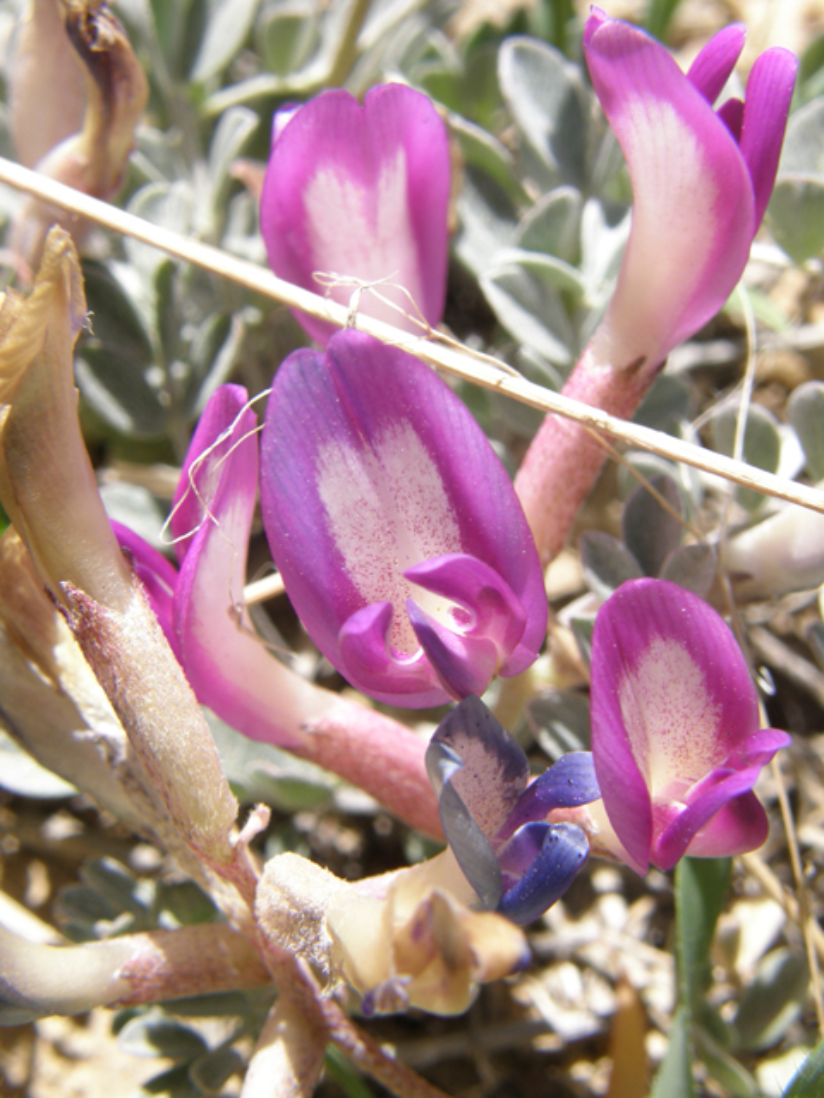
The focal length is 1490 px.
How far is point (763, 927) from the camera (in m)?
0.093
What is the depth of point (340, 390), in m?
0.062
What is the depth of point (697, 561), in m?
0.073
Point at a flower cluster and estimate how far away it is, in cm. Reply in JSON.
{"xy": [455, 510], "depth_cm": 6.3}
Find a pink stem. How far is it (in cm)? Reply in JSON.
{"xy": [574, 450], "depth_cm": 7.5}
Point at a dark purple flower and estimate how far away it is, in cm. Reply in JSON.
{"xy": [507, 812], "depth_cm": 6.1}
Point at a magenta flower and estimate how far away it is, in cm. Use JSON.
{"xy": [395, 525], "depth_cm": 6.3}
